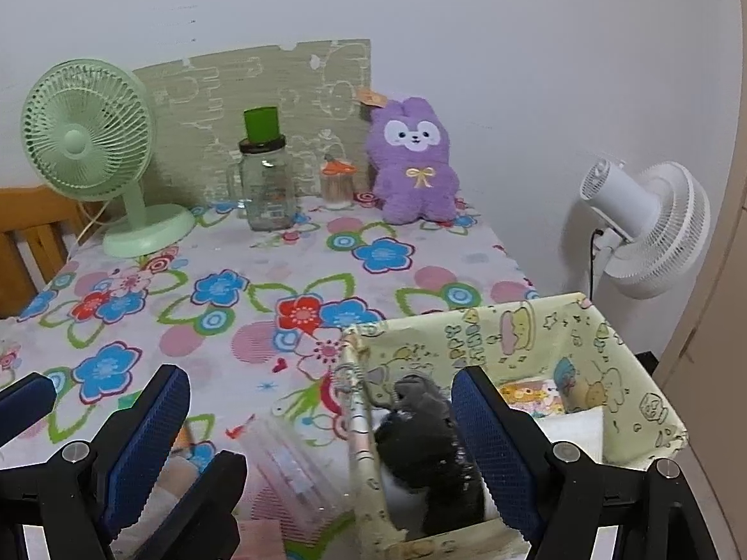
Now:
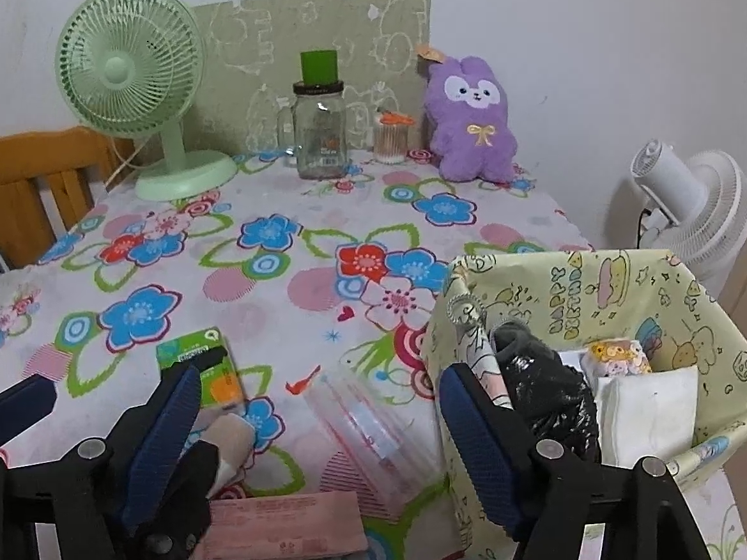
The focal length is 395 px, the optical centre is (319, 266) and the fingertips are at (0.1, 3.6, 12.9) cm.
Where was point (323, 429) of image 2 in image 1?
[253, 468]
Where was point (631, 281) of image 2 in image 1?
[538, 328]
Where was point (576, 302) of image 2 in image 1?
[478, 352]
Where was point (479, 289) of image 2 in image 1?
[374, 350]
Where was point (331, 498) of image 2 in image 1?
[258, 525]
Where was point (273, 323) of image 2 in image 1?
[217, 376]
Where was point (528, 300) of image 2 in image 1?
[427, 355]
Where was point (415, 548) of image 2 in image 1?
out of view
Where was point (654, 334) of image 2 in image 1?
[569, 373]
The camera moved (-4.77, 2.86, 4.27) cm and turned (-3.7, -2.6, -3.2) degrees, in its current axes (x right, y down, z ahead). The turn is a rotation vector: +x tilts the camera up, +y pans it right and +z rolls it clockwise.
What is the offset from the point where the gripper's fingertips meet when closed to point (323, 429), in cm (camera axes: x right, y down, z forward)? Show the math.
Match in image 1: (253, 468)
Lens distortion: too large to triangulate
Estimated depth ≈ 24.0 cm
Right of the camera ≈ 0.3 cm
Down from the camera ≈ 10.6 cm
From the fingertips = (right, down, depth) − fingertips = (0.3, 10.6, 24.0) − (0.1, 3.6, 12.9) = (0.2, 7.0, 11.1) cm
Between the fingers? no
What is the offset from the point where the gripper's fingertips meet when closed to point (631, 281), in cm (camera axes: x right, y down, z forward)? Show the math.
Match in image 1: (538, 328)
Lens distortion: too large to triangulate
Estimated depth ≈ 21.6 cm
Right of the camera ≈ 22.3 cm
Down from the camera ≈ 1.1 cm
From the fingertips = (right, down, depth) − fingertips = (22.3, 1.1, 21.6) − (0.1, 3.6, 12.9) = (22.2, -2.5, 8.7) cm
Between the fingers? no
